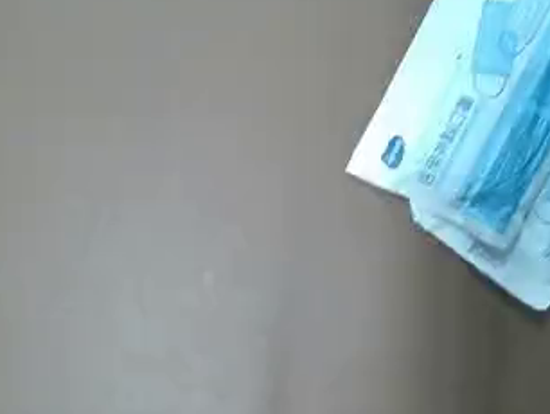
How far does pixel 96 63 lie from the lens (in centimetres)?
59.5

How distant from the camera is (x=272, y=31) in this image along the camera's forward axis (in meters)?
0.586

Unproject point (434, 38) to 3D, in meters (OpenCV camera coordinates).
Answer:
(0.127, -0.132, 0.574)

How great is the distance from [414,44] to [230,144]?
0.553 feet

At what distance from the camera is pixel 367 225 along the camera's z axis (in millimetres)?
588

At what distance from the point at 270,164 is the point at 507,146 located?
19.1cm

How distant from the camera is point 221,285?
1.957ft

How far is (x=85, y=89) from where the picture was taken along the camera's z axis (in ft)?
1.958

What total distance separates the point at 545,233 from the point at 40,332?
43.8 cm

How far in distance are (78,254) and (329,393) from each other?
248 millimetres

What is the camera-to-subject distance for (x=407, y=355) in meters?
0.590

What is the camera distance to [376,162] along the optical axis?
0.581m

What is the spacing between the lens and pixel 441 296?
23.09 inches

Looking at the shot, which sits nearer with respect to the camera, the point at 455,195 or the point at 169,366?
the point at 455,195

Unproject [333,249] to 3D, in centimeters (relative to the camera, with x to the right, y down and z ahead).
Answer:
(5.0, 3.7, 59.0)

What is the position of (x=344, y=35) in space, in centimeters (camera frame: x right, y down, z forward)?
(5.6, -13.6, 58.3)

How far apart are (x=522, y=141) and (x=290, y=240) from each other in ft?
0.663

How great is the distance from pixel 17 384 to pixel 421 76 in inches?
17.12

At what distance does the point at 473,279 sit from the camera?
0.584 metres
